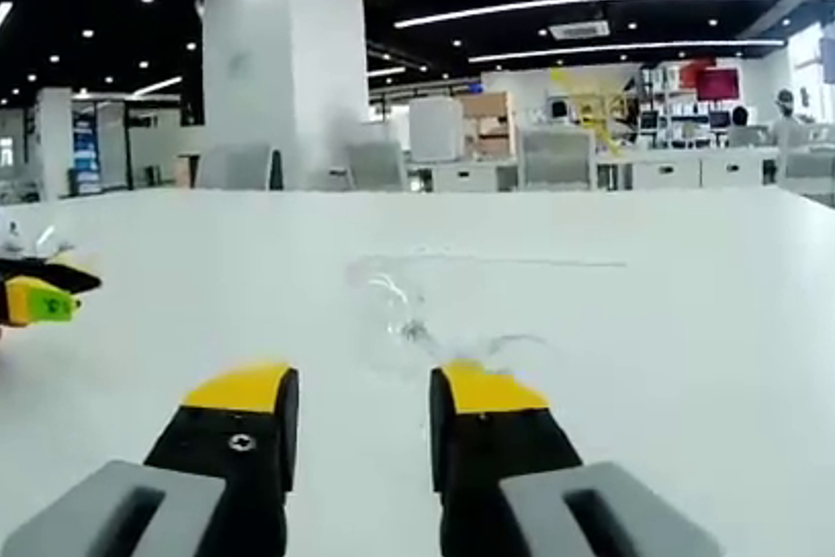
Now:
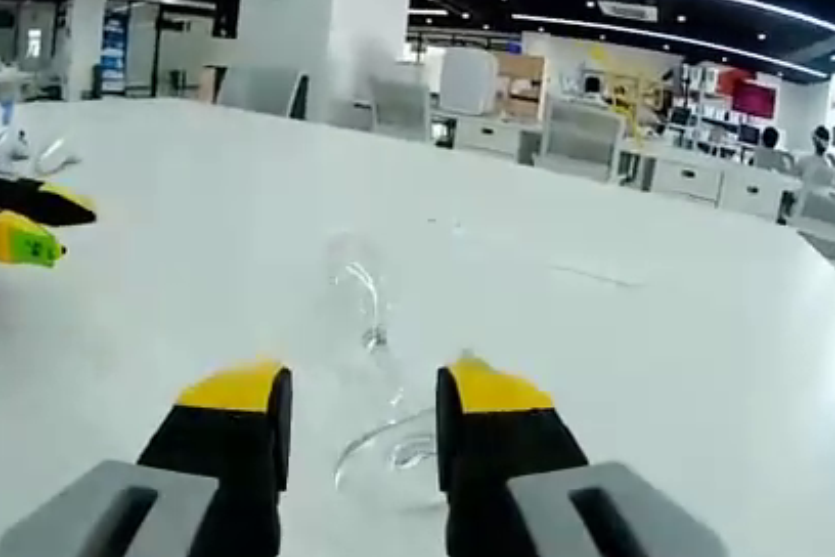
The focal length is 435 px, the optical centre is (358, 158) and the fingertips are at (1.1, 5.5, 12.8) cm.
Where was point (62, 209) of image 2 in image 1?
[69, 277]
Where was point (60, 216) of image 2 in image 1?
[68, 282]
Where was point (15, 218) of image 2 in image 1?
[30, 281]
